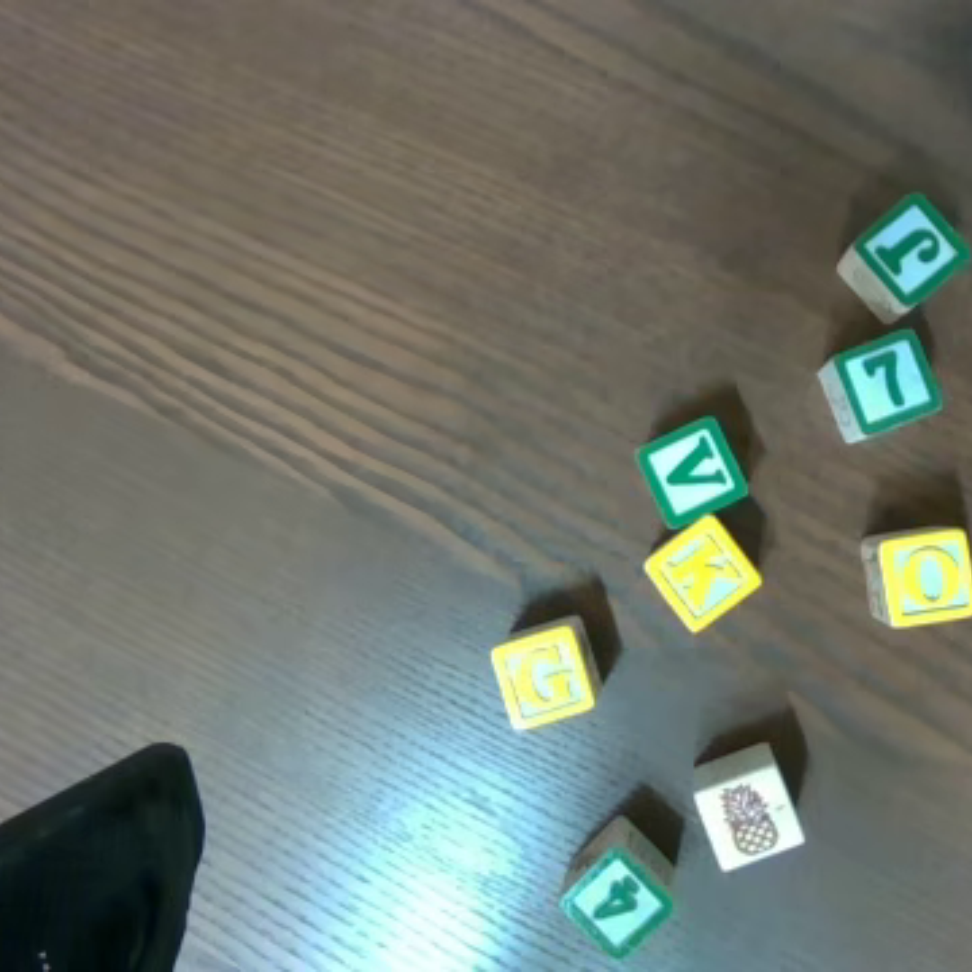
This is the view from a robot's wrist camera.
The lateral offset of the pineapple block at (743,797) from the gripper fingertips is 4 cm right.
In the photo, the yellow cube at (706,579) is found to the right of the gripper.
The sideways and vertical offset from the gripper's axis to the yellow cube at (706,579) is 3 cm right and 9 cm down.
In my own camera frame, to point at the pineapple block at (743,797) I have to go down.
